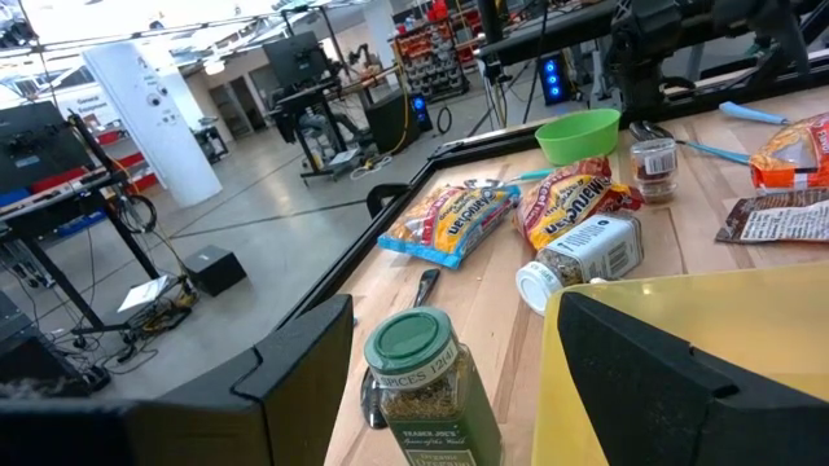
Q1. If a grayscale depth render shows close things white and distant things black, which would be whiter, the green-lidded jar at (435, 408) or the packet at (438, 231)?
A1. The green-lidded jar.

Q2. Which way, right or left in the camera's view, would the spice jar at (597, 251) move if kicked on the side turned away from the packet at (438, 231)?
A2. Left.

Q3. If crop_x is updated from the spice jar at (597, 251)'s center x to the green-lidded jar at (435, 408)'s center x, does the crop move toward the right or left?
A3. Left.

